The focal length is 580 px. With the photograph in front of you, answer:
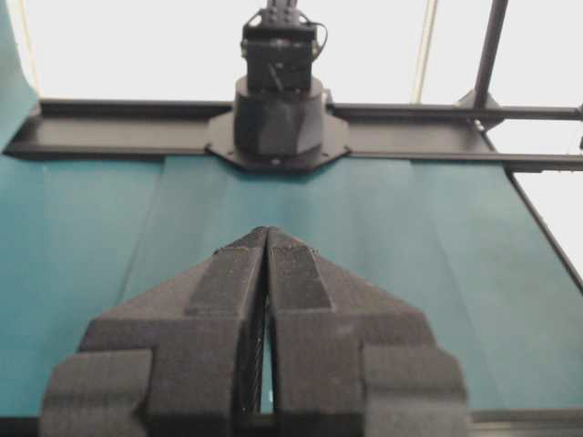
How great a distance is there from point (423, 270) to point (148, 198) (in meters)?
0.31

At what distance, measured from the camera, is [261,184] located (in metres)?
0.69

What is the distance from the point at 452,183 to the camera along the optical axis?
2.303ft

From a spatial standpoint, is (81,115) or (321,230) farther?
(81,115)

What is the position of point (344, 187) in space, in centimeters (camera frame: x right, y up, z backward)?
(7.6, 3.3, -69.0)

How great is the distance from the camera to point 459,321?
1.620 feet

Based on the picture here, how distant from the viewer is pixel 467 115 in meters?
0.87

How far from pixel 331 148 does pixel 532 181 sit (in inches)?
9.93

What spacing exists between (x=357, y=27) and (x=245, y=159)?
0.38 metres

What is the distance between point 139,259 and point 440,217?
32.3 cm

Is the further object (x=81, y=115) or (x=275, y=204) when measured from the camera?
(x=81, y=115)

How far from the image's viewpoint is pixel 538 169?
740 millimetres

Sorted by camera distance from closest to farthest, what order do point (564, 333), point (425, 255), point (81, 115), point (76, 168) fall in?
point (564, 333) → point (425, 255) → point (76, 168) → point (81, 115)

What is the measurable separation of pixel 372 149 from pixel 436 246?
218mm

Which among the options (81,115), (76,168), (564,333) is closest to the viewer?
(564,333)

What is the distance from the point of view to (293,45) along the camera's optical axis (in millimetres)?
642

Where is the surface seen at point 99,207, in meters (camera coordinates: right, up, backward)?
(-0.200, 0.008, -0.641)

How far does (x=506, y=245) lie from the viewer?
592 mm

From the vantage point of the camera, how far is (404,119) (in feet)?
2.83

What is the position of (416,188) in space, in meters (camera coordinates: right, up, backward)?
(0.162, 0.031, -0.690)

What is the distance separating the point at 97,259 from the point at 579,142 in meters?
0.67

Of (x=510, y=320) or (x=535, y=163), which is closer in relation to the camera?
(x=510, y=320)

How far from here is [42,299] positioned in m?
0.51
